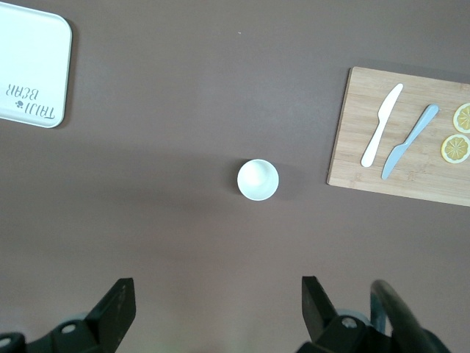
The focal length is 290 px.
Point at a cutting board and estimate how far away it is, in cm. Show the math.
Location: (421, 176)
Edge pixels: (398, 195), (416, 76)
Span in the image = sqrt((416 - 398)^2 + (195 - 76)^2) = 120 px
Real span ≈ 24.0 cm
Distance = focal length * real span / span in the image = 290 * 24.0 / 120 = 58.0 cm
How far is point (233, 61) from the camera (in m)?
0.566
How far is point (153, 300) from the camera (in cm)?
65.7
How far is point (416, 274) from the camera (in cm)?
63.6
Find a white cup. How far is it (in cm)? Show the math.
Location: (258, 176)
Edge pixels: (243, 194), (272, 165)
Span in the image = sqrt((272 - 243)^2 + (194 - 165)^2) = 41 px
Real span ≈ 7.9 cm
Distance = focal length * real span / span in the image = 290 * 7.9 / 41 = 55.9 cm
